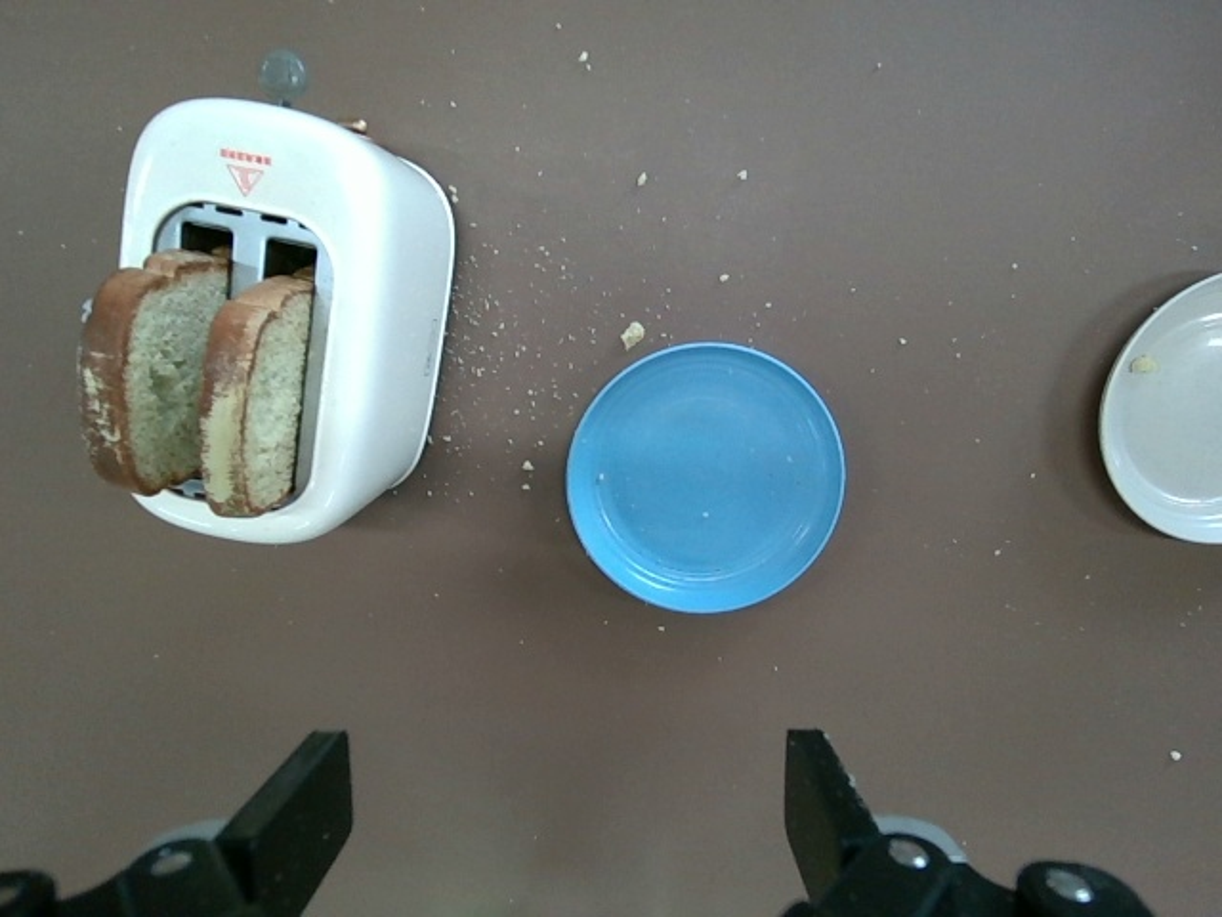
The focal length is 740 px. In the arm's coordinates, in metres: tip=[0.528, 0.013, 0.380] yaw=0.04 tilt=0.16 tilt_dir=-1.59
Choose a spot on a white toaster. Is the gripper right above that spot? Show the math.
White toaster: at (273, 182)
Going straight down, the gripper lands at: (607, 425)
Gap right in the image ≈ -0.151 m
Gap up in the image ≈ 0.149 m
Image right, in the arm's axes = (cos(yaw), sin(yaw)) = (cos(0.04), sin(0.04)) = (0.999, 0.040)
Image up, in the arm's axes = (-sin(yaw), cos(yaw)) = (-0.040, 0.999)
Move = gap right · image right + gap up · image up = -0.151 · (0.999, 0.040) + 0.149 · (-0.040, 0.999) = (-0.157, 0.143) m
New position = tip + move = (0.528, 0.013) + (-0.157, 0.143) = (0.371, 0.156) m
Distance to move = √((-0.157)² + 0.143²) = 0.212 m
Lined up (within 0.02 m)? 0.212 ≥ 0.02, so no
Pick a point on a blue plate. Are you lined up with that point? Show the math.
Blue plate: at (707, 459)
Going straight down, the gripper lands at: (607, 425)
Gap right in the image ≈ 0.072 m
Gap up in the image ≈ -0.028 m
Image right, in the arm's axes = (cos(yaw), sin(yaw)) = (cos(0.04), sin(0.04)) = (0.999, 0.040)
Image up, in the arm's axes = (-sin(yaw), cos(yaw)) = (-0.040, 0.999)
Move = gap right · image right + gap up · image up = 0.072 · (0.999, 0.040) + (-0.028) · (-0.040, 0.999) = (0.073, -0.025) m
New position = tip + move = (0.528, 0.013) + (0.073, -0.025) = (0.601, -0.012) m
Distance to move = √(0.073² + (-0.025)²) = 0.077 m
Lined up (within 0.02 m)? 0.077 ≥ 0.02, so no
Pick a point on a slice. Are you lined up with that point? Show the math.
Slice: at (146, 325)
Going straight down, the gripper lands at: (607, 425)
Gap right in the image ≈ -0.189 m
Gap up in the image ≈ 0.087 m
Image right, in the arm's axes = (cos(yaw), sin(yaw)) = (cos(0.04), sin(0.04)) = (0.999, 0.040)
Image up, in the arm's axes = (-sin(yaw), cos(yaw)) = (-0.040, 0.999)
Move = gap right · image right + gap up · image up = -0.189 · (0.999, 0.040) + 0.087 · (-0.040, 0.999) = (-0.192, 0.079) m
New position = tip + move = (0.528, 0.013) + (-0.192, 0.079) = (0.336, 0.092) m
Distance to move = √((-0.192)² + 0.079²) = 0.208 m
Lined up (within 0.02 m)? 0.208 ≥ 0.02, so no
